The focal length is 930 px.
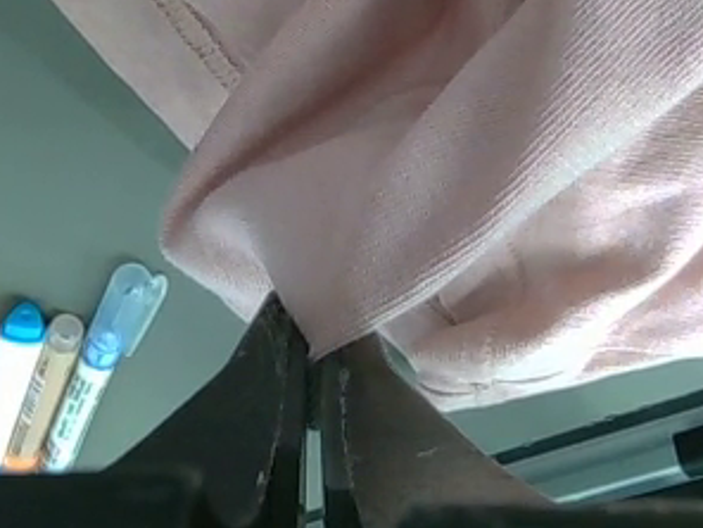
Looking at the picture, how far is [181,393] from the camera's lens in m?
0.306

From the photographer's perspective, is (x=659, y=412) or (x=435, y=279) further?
(x=659, y=412)

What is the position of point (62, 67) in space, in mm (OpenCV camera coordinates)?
(-65, -44, 203)

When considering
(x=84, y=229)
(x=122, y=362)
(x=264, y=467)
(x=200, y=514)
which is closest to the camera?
(x=200, y=514)

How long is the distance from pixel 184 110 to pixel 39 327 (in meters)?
0.110

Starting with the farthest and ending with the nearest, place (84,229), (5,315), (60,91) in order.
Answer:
(5,315)
(84,229)
(60,91)

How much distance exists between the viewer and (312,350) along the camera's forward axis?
0.117m

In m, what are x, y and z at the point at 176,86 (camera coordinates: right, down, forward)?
(-0.035, -0.036, 0.183)

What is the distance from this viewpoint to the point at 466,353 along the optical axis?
0.711 feet

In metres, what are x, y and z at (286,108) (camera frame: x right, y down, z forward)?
(-0.011, -0.025, 0.149)

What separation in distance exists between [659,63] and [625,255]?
0.267 ft

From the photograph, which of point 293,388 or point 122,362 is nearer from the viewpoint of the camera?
point 293,388

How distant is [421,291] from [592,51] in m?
0.037

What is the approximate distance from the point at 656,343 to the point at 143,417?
0.581ft

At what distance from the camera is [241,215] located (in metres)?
0.147

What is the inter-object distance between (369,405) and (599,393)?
21.2 cm

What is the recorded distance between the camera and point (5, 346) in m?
0.269

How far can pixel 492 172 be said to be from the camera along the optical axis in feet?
0.391

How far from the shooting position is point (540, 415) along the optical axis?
305mm

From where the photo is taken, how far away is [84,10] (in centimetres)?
17.4

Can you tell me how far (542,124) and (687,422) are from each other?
0.769 feet

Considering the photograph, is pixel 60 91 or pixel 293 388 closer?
pixel 293 388

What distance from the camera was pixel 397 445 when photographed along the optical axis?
8.6 centimetres
